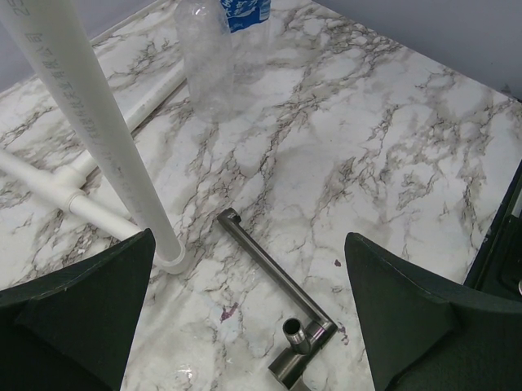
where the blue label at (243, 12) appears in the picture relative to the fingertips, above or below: above
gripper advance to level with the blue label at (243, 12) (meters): 0.393
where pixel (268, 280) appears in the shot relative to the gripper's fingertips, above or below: below
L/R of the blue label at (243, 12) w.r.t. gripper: left
